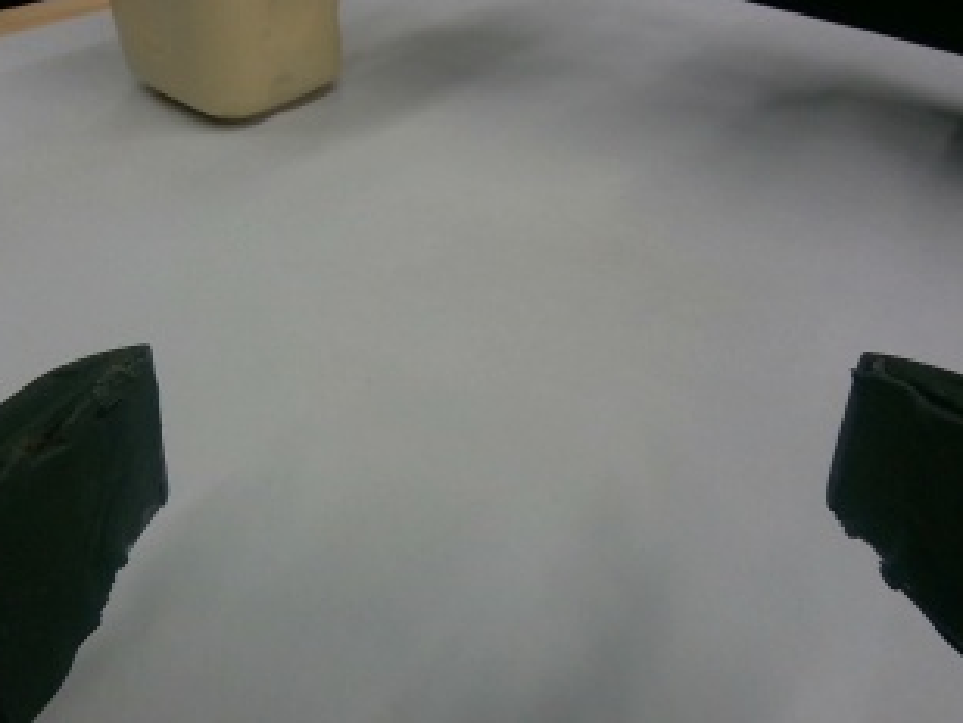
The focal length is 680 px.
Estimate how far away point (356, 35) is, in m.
0.399
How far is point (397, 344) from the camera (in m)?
0.216
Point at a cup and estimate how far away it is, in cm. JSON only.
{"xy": [225, 38], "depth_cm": 27.9}
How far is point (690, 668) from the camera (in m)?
0.149
